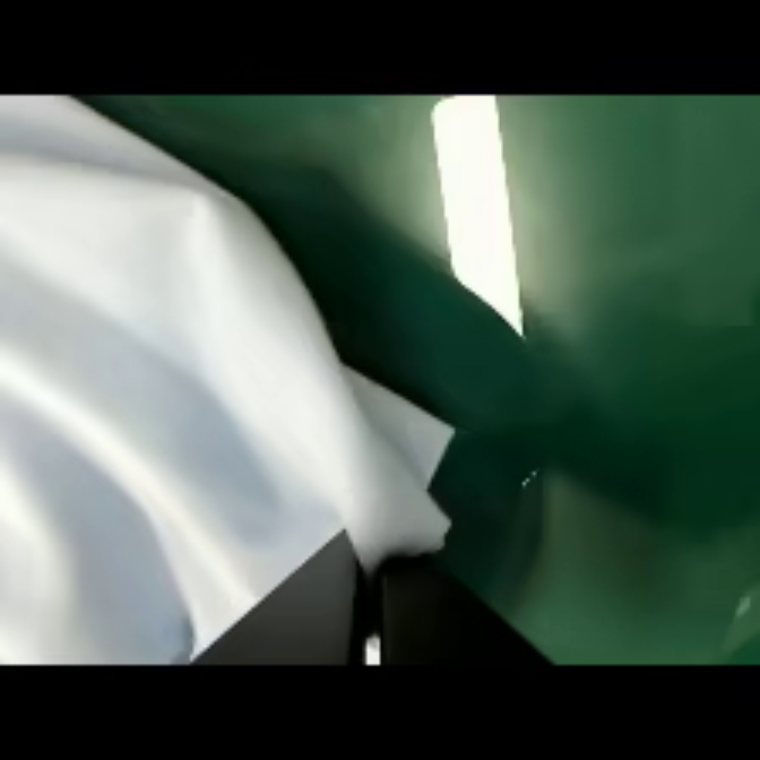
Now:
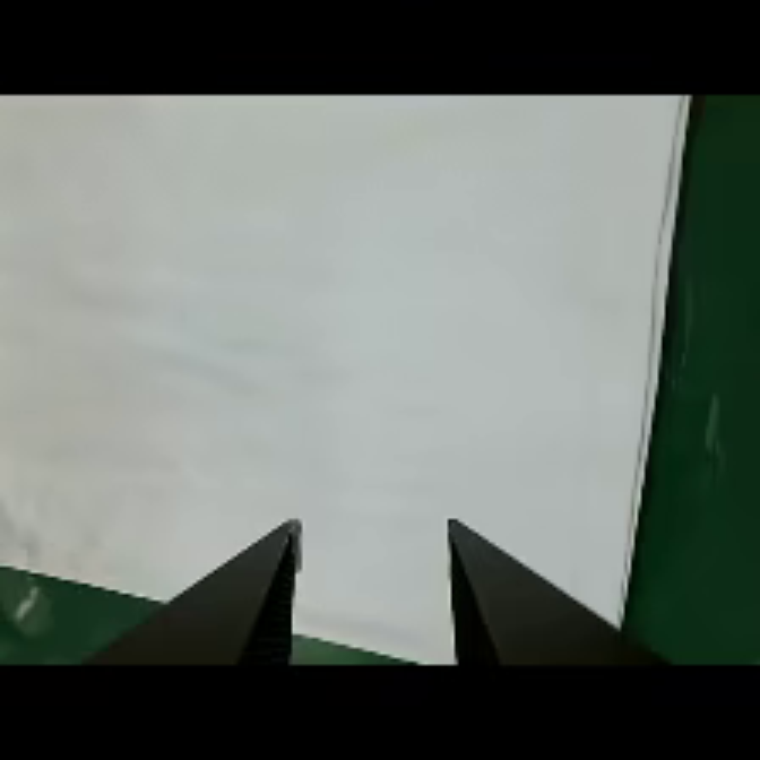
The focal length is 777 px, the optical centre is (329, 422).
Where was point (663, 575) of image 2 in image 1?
out of view
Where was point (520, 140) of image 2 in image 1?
out of view
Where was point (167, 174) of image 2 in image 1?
out of view
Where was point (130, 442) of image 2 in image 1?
out of view
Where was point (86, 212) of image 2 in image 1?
out of view
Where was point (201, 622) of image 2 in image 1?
on the gripper
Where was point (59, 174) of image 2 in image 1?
out of view
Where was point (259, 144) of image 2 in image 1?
out of view
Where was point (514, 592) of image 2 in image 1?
on the gripper
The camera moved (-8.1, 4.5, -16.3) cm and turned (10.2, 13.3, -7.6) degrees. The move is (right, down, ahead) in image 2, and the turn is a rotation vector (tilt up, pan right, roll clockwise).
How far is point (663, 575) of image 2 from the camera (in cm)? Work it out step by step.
Match in image 1: out of view, so can't triangulate
Depth ≈ 31.4 cm
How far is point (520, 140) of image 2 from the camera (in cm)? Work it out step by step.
Match in image 1: out of view, so can't triangulate
Depth ≈ 30.4 cm
